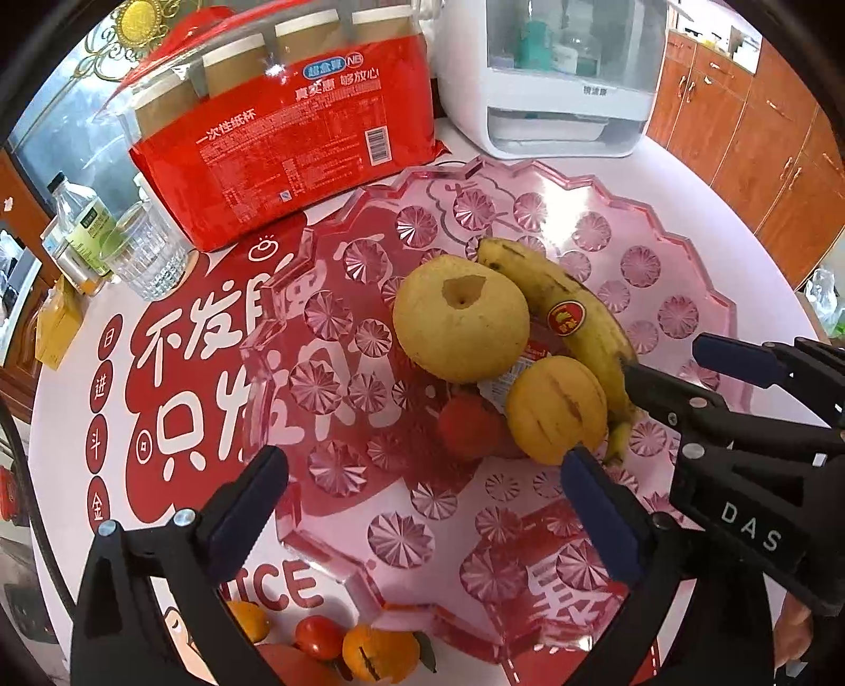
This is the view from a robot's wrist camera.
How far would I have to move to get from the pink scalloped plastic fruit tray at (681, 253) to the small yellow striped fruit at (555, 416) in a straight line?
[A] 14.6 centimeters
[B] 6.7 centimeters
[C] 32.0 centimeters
[A]
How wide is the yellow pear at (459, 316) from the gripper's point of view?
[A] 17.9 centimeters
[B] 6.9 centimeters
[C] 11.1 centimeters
[B]
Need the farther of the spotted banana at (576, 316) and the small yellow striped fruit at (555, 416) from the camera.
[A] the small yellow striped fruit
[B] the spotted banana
[B]
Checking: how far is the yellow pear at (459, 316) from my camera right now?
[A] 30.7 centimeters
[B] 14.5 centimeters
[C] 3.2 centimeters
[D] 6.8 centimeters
[B]
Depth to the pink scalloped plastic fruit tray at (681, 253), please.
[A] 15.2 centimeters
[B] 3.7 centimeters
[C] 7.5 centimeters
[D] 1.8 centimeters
[A]
